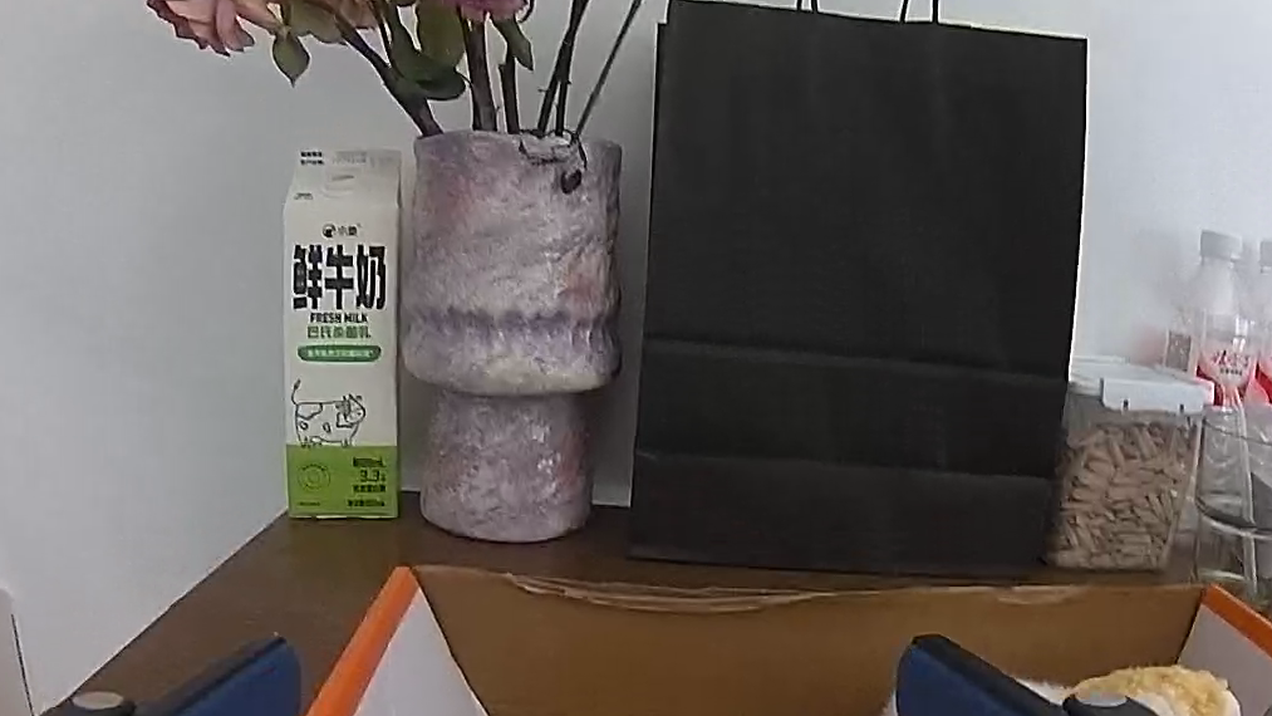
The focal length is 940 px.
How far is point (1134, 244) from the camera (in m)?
0.591
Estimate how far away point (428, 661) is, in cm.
31.3
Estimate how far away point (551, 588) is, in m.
0.337
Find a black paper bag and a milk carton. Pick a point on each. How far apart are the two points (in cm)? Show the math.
Black paper bag: at (862, 192), depth ≈ 50.8 cm
Milk carton: at (339, 413), depth ≈ 57.3 cm
Difference across the image ≈ 33.6 cm
Depth difference = 57.3 − 50.8 = 6.5 cm
Straight-line distance = √(difference across the image² + depth difference²) = √(33.6² + 6.5²) = 34.2 cm
